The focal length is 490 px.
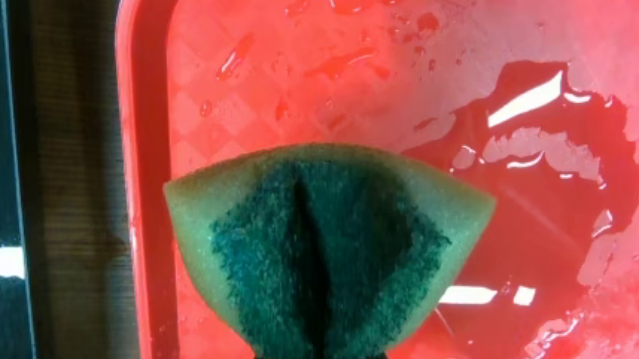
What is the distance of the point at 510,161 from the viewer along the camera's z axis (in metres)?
0.207

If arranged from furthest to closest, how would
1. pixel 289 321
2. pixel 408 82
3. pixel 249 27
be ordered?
pixel 408 82 > pixel 249 27 > pixel 289 321

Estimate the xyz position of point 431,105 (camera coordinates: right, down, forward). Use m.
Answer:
(0.044, -0.029, 0.187)

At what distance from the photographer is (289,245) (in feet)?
0.254

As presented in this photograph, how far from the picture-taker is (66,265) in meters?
0.185

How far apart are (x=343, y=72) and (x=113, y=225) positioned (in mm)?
103

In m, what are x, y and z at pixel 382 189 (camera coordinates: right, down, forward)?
(0.010, 0.002, 0.081)

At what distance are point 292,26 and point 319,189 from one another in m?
0.098

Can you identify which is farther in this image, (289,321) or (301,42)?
(301,42)

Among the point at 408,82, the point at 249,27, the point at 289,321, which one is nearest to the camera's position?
the point at 289,321

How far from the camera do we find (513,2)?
0.176 meters

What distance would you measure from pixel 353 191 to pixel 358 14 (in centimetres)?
10.4

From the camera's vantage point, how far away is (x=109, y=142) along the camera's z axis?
0.552ft

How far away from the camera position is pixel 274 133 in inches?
7.02

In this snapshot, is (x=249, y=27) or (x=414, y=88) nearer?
(x=249, y=27)

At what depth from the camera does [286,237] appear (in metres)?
0.078

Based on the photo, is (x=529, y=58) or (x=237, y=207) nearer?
(x=237, y=207)

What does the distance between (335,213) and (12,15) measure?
12.8 cm

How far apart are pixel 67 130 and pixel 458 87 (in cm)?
14.2

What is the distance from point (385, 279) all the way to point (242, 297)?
0.023 metres

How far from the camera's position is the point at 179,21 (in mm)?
155

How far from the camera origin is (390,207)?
0.079 m

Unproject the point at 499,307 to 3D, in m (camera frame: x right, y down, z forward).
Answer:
(0.092, 0.065, 0.246)
